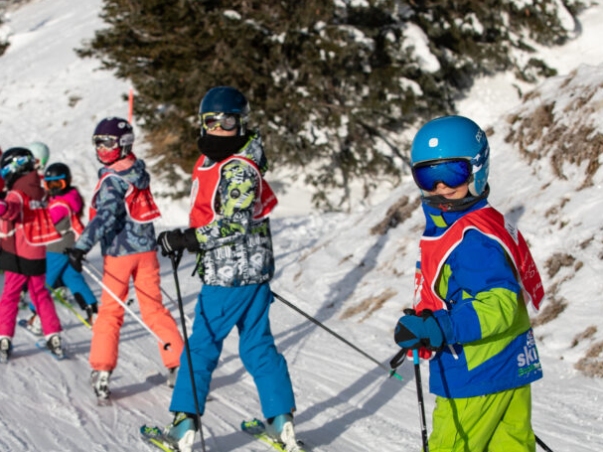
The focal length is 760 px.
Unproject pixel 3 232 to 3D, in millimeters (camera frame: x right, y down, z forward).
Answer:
(-2694, 60, 6734)

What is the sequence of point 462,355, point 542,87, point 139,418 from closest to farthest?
point 462,355, point 139,418, point 542,87

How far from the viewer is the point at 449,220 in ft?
9.70

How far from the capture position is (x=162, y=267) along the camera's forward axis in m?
10.7

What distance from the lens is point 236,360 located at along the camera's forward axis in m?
6.88

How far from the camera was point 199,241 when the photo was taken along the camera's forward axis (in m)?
4.52

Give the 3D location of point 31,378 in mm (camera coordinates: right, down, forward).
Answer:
(-2234, 1265, 6132)

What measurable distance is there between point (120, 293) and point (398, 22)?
9.84 meters

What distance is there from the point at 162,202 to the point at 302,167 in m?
2.89

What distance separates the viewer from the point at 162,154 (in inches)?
640

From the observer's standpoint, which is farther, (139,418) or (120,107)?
(120,107)

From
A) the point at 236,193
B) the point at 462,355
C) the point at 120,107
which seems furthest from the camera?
the point at 120,107

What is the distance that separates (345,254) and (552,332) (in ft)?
11.1

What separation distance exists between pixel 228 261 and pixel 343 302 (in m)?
3.88

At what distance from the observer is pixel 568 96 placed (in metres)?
9.00

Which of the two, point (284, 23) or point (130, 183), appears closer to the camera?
point (130, 183)

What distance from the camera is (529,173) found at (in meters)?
8.47

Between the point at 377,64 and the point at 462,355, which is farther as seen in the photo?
the point at 377,64

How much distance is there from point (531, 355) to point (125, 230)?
3403mm

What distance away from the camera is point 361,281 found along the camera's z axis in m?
8.43

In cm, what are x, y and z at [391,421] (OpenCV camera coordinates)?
(62, 136, 531)

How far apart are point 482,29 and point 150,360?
963cm

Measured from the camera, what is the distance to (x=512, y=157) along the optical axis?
9064 millimetres
